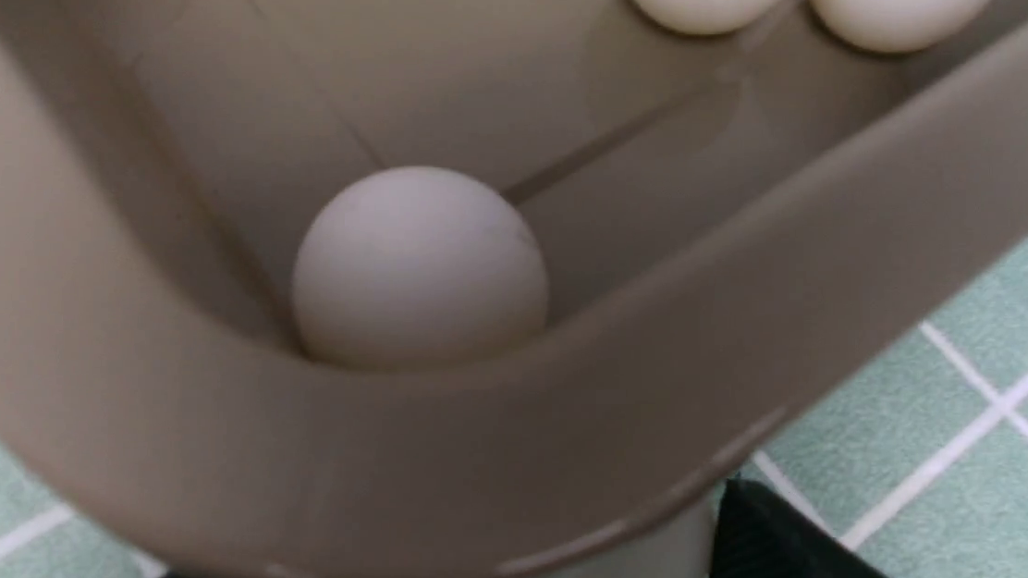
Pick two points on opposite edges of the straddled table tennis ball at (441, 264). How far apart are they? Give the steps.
Real size: about 3.8 cm
Opposite edges: (293, 280), (540, 254)
Apparent size = sqrt((540 - 293)^2 + (280 - 254)^2) = 248 px
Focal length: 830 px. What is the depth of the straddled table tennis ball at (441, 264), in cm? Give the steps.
Depth = focal length * real size / apparent size = 830 * 3.8 / 248 = 12.7 cm
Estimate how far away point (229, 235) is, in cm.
15.6
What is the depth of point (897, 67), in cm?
19.7
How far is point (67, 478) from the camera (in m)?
0.051
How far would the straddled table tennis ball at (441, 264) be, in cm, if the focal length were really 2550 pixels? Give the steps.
Depth = focal length * real size / apparent size = 2550 * 3.8 / 248 = 39.1 cm
